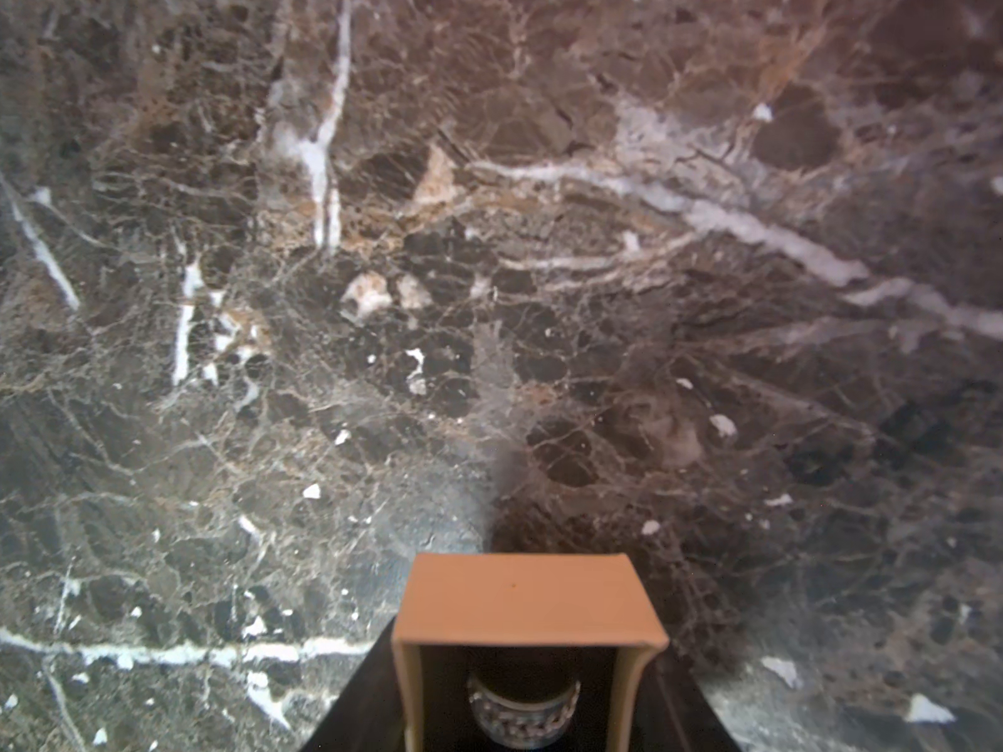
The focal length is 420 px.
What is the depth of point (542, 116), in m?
0.11
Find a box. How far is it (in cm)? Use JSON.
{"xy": [554, 612], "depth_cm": 7.9}
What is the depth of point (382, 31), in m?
0.12
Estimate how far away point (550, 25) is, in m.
0.10
